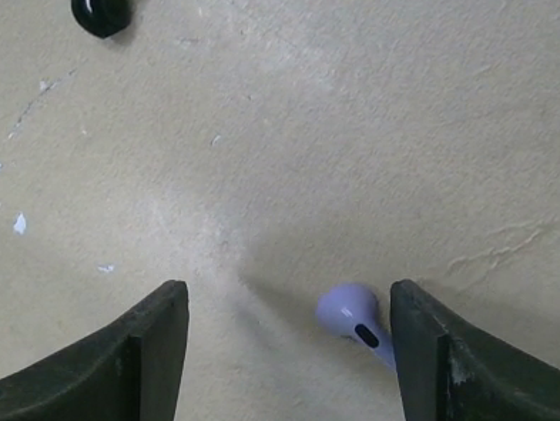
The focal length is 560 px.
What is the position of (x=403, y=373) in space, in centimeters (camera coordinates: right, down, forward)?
(2.9, 3.8, 12.7)

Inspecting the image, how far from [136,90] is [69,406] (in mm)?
118

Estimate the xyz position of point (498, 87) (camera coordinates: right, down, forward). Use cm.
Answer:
(5.3, -3.0, 13.6)

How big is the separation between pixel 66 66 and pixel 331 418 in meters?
0.136

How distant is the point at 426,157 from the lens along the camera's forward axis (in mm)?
144

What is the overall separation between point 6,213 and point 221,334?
89mm

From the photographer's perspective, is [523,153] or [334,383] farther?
[334,383]

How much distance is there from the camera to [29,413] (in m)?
0.063

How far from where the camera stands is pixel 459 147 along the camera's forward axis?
141mm

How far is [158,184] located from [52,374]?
0.094 m

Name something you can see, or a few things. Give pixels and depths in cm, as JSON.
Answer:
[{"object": "lavender earbud", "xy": [352, 314], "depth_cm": 15.5}]

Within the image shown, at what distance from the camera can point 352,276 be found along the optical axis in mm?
155

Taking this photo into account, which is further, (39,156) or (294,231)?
(39,156)

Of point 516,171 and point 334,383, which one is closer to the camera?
point 516,171

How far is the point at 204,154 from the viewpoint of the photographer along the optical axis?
0.544ft

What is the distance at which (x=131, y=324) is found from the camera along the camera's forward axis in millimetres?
108

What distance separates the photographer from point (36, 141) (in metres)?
0.187

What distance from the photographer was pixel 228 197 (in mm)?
165
